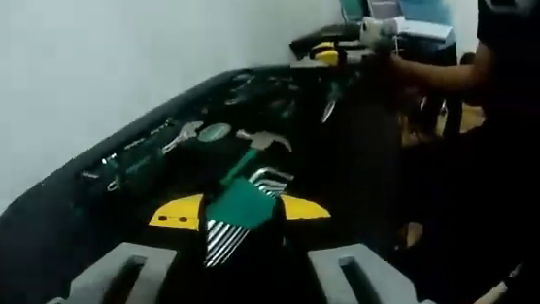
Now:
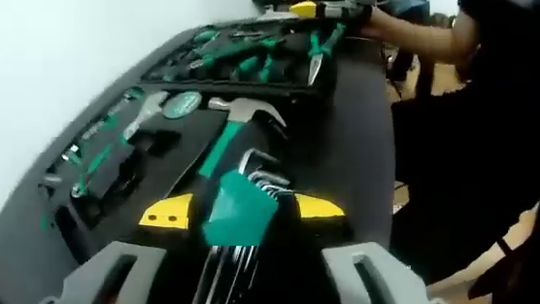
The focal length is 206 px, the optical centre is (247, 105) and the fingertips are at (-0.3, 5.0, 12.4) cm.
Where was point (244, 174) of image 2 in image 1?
[253, 182]
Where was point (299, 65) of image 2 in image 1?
[317, 107]
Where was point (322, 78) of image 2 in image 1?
[335, 117]
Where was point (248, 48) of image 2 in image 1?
[277, 90]
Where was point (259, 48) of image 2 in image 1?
[287, 91]
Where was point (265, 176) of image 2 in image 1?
[268, 182]
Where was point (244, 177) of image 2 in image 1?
[251, 183]
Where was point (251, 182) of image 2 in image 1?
[256, 186]
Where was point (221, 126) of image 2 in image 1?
[244, 151]
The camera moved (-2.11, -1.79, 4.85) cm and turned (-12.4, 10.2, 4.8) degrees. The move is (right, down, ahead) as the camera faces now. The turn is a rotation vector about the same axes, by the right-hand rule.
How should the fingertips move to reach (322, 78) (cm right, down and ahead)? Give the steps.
Same point in image 1: (335, 117)
Lens distortion: small
Corrected for the turn = (335, 117) rotated by (12.4, -10.2, -4.8) degrees = (294, 67)
Shift in x = 294 - 322 = -28 px
Pixels from centre = 294 - 247 = 47 px
Depth = (focal length * move right - pixels from centre * move ahead) / shift = (206 * (-2.11) - 47 * 4.85) / (-28) = (-434.66 - 227.95) / (-28) = -662.61 / (-28) = 23.7 cm
Right of the camera ~ 9.1 cm
Down from the camera ~ -3.3 cm
From the fingertips = (right, down, depth) - fingertips = (9.1, -3.3, 23.7) - (-0.3, 5.0, 12.4) = (9.4, -8.3, 11.3) cm
Between the fingers? no
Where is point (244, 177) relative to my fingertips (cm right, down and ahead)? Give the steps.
Same point in image 1: (251, 183)
Lens distortion: small
Corrected for the turn = (251, 183) rotated by (12.4, -10.2, -4.8) degrees = (219, 137)
Shift in y = 137 - 177 = -40 px
Pixels from centre = 137 - 105 = 32 px
Depth = (focal length * move down - pixels from centre * move ahead) / shift = (206 * (-1.79) - 32 * 4.85) / (-40) = (-368.74 - 155.2) / (-40) = -523.94 / (-40) = 13.1 cm
Right of the camera ~ -0.2 cm
Down from the camera ~ 4.8 cm
From the fingertips = (right, down, depth) - fingertips = (-0.2, 4.8, 13.1) - (-0.3, 5.0, 12.4) = (0.1, -0.2, 0.7) cm
Between the fingers? maybe
